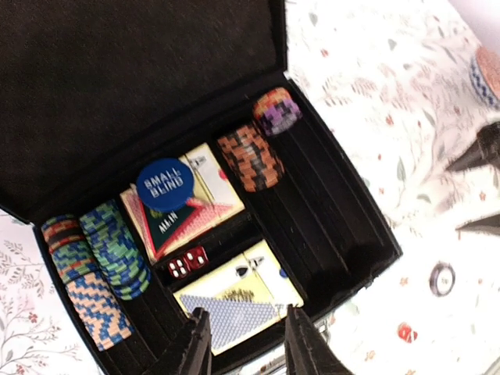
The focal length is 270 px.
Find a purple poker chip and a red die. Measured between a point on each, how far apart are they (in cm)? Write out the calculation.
Purple poker chip: pixel (280, 117), depth ≈ 22.1 cm
Red die: pixel (195, 257), depth ≈ 21.6 cm
Difference across the image ≈ 13.8 cm
Depth difference = 22.1 - 21.6 = 0.5 cm
Distance = √(difference across the image² + depth difference²) = √(13.8² + 0.5²) = 13.8 cm
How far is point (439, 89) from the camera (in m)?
0.296
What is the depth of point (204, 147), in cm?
23.0
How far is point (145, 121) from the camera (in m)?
0.211
